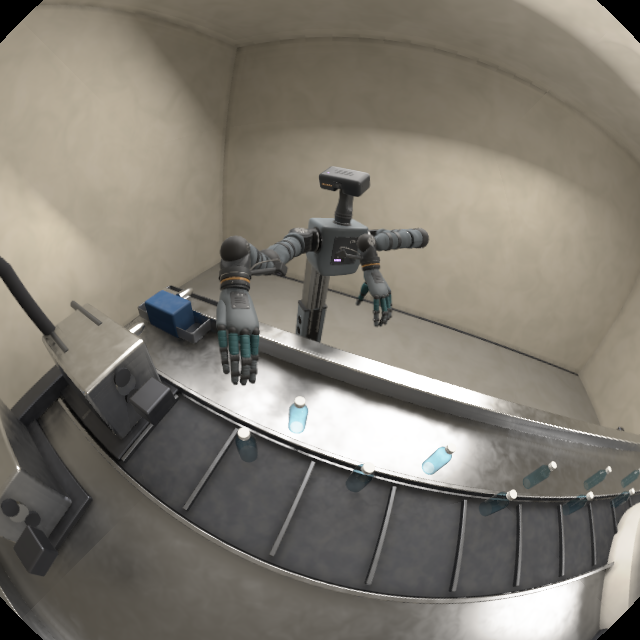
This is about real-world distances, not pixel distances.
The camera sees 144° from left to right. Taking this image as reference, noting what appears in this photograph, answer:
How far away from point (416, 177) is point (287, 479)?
2.75 m

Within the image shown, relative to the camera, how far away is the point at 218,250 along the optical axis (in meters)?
3.46

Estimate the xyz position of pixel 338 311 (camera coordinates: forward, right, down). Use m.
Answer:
(2.928, 0.213, -0.098)

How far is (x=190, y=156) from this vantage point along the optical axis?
2228 millimetres

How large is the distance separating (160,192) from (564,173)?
4.36 metres

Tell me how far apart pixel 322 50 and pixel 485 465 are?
3.69m

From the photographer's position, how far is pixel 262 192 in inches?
113.53

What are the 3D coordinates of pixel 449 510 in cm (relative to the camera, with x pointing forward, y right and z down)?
(57.5, 41.1, 60.4)

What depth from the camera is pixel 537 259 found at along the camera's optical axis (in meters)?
2.14

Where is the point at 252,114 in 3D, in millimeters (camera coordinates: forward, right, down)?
(2323, -823, -2505)

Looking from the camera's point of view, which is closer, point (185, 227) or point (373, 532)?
point (373, 532)

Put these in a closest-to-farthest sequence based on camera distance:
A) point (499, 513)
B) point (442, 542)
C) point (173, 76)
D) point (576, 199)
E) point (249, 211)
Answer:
point (442, 542) < point (499, 513) < point (173, 76) < point (576, 199) < point (249, 211)

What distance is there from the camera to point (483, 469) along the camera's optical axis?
702 mm

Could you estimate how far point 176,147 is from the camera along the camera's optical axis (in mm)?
1982

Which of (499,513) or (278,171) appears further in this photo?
(278,171)

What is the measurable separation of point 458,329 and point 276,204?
281.8cm

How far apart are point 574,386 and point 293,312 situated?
4.15 meters

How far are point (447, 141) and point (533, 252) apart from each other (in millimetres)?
1561

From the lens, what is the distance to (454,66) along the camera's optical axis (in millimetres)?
1380

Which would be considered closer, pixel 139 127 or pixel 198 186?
pixel 139 127

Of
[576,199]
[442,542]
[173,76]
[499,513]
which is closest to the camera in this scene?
[442,542]

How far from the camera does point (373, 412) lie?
898 mm

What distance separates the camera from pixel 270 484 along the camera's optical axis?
24.51 inches
